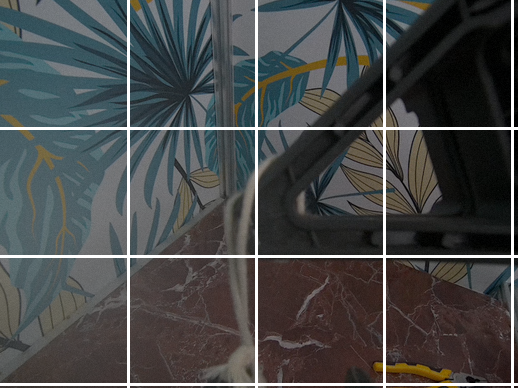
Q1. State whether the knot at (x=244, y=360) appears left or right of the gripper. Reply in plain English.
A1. Should be left.

